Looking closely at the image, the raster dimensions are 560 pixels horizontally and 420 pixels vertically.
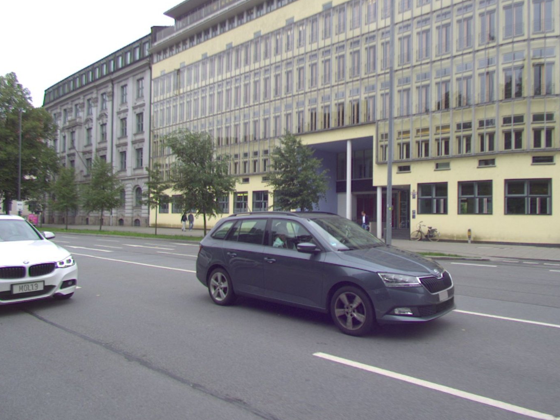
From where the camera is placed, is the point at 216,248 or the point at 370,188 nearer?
the point at 216,248

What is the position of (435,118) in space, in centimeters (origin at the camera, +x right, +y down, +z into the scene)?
(957, -550, 2495)

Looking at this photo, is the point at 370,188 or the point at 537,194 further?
the point at 370,188

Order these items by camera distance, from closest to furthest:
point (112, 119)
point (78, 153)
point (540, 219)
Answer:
point (540, 219), point (112, 119), point (78, 153)

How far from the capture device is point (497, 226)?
886 inches

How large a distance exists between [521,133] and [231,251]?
85.5 ft

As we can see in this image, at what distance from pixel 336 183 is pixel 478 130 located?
1413 cm

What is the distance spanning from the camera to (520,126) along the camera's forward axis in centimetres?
2195

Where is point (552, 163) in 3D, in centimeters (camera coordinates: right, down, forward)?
(1435, -237, 2130)

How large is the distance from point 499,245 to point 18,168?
55.4 meters

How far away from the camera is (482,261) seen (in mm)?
15221

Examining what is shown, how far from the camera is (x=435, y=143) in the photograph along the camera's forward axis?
2498cm

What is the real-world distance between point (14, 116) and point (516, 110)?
5671 cm

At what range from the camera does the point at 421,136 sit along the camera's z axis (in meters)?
25.5

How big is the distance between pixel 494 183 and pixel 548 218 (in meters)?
3.14

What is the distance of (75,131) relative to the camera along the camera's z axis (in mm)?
60339

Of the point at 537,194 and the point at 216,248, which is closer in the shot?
the point at 216,248

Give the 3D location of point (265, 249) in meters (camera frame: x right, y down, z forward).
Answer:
(-0.21, 0.56, 5.91)

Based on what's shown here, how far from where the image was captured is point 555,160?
21265mm

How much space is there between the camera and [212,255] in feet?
21.6

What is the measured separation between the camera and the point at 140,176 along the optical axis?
158ft

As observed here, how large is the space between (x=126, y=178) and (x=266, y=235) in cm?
4735

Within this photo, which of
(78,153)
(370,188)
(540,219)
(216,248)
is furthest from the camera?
(78,153)
